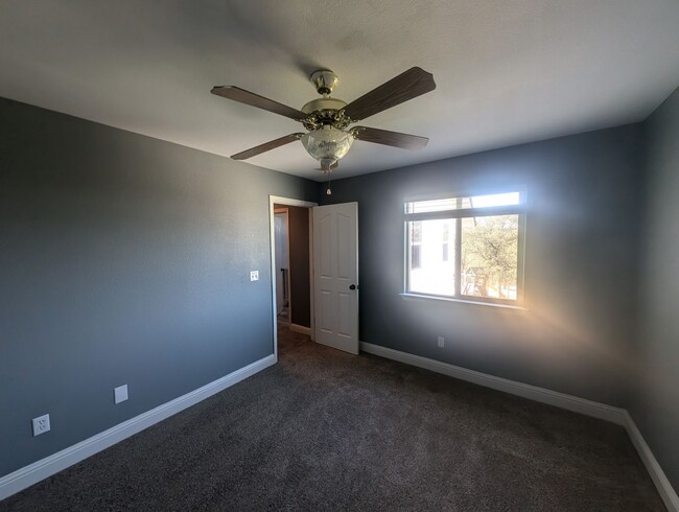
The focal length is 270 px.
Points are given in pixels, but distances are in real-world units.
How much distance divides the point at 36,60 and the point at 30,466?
7.90 feet

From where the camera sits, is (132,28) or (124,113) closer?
(132,28)

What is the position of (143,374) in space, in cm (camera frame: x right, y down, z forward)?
(-165, 100, 228)

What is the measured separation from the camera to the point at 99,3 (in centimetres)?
101

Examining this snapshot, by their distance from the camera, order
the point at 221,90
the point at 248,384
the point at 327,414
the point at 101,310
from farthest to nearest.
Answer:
the point at 248,384, the point at 327,414, the point at 101,310, the point at 221,90

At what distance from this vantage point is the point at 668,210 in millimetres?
1724

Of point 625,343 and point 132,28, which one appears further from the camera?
point 625,343

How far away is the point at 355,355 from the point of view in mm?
3656

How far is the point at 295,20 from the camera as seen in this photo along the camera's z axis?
1095 millimetres

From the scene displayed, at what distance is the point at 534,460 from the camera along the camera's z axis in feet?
6.20

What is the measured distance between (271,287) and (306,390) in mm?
1263

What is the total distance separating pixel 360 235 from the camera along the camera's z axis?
3717 mm

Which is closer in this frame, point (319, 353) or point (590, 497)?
point (590, 497)

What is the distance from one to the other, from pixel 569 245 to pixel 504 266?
0.55m

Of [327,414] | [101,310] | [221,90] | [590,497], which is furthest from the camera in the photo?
[327,414]

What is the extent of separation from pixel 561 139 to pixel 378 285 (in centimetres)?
235

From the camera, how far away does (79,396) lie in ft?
6.41

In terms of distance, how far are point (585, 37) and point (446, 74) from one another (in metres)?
0.58

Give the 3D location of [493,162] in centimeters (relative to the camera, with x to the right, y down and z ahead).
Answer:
(153, -93, 269)

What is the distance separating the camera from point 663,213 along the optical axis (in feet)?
5.83

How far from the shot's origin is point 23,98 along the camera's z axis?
166cm

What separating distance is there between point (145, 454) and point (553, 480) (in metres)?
2.81

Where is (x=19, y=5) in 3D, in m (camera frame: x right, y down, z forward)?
(-1.20, -0.94, 1.01)
